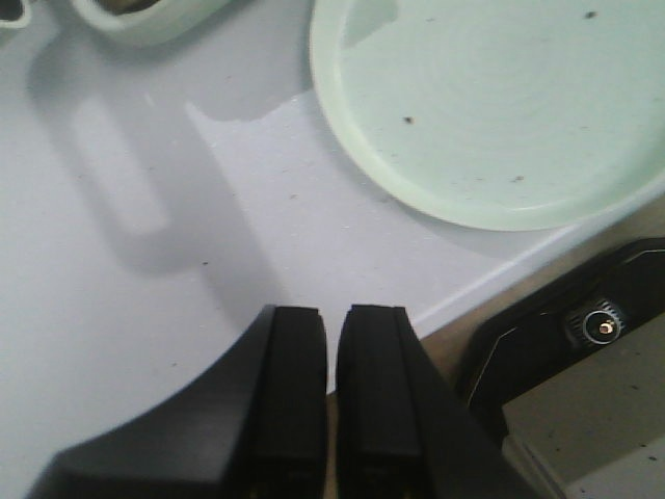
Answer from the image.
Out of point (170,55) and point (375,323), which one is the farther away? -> Point (170,55) lies farther out.
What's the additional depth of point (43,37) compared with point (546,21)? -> by 69 mm
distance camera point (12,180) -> That's 316 mm.
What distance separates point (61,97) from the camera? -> 313 mm, roughly.
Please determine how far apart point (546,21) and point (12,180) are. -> Best guess: 316 mm.
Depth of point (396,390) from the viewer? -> I'd estimate 84 mm.
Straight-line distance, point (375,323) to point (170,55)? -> Roughly 250 mm in a straight line.
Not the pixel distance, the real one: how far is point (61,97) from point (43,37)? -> Estimated: 42 mm.
